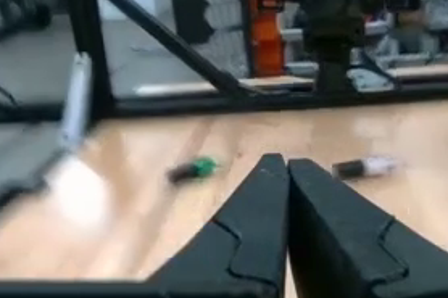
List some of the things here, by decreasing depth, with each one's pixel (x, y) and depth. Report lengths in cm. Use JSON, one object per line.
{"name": "green and black marker", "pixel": [203, 166], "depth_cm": 58.5}
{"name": "white and black marker", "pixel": [371, 166], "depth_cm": 53.5}

